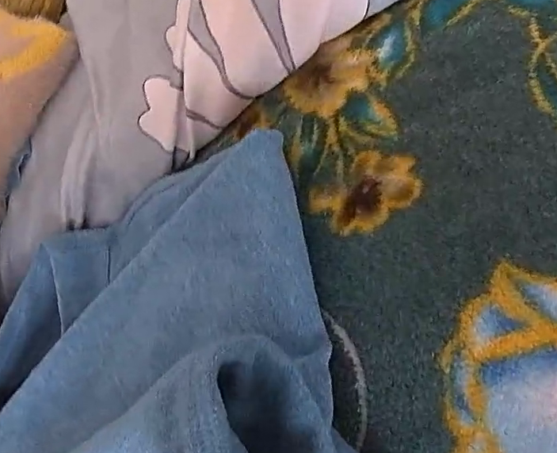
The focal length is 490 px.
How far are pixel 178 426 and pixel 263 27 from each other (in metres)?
0.138

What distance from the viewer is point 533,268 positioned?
0.116 metres

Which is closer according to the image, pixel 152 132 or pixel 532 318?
pixel 532 318

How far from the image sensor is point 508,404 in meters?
0.109

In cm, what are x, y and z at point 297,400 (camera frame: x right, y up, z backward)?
(0.5, -4.5, -12.2)

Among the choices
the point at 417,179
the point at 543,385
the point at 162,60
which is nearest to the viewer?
the point at 543,385

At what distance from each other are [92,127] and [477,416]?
0.208m

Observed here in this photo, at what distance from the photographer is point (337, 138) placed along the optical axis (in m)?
0.169

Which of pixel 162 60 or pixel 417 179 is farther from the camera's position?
pixel 162 60

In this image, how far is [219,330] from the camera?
156 mm

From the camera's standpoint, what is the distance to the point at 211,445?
0.104 metres

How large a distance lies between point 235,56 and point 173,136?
49 millimetres

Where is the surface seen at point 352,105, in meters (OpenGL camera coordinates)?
(0.026, 0.044, -0.168)

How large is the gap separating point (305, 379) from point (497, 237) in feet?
0.225

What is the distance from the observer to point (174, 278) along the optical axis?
170 millimetres

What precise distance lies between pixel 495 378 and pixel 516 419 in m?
0.012

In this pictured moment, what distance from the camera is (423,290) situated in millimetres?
135

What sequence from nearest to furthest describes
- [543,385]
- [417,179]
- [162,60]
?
[543,385] → [417,179] → [162,60]

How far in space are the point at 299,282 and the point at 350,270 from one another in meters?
0.017

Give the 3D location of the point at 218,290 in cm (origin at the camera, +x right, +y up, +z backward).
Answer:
(-2.0, -2.1, -16.1)

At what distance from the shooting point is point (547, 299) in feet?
0.364

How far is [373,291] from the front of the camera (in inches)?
5.72

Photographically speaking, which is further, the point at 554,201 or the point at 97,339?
the point at 97,339
